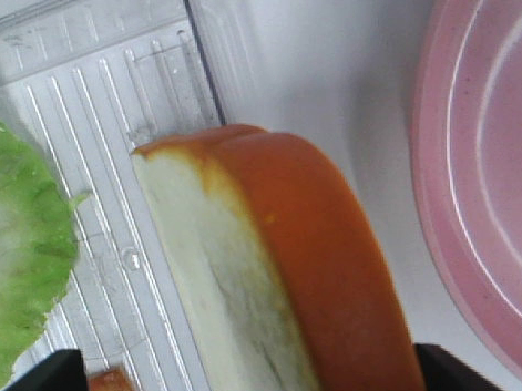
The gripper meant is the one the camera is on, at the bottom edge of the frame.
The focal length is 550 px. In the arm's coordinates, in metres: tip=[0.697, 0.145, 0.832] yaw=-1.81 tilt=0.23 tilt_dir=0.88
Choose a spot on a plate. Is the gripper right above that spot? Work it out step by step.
Plate: at (505, 141)
Spot straight below the gripper: (290, 259)
Offset right in the picture ~ 0.072 m
Offset up in the picture ~ 0.048 m
Picture right, in the arm's axes = (cos(yaw), sin(yaw)) = (cos(-1.81), sin(-1.81)) = (-0.237, -0.972)
Picture up, in the arm's axes = (-sin(yaw), cos(yaw)) = (0.972, -0.237)
Move = offset right * picture right + offset up * picture up = 0.072 * (-0.237, -0.972) + 0.048 * (0.972, -0.237) = (0.030, -0.081) m
New position = tip + move = (0.697, 0.145) + (0.030, -0.081) = (0.727, 0.064) m
Length of the move = sqrt(0.030**2 + (-0.081)**2) = 0.086 m
Lined up (within 0.02 m)? 0.086 >= 0.02, so no
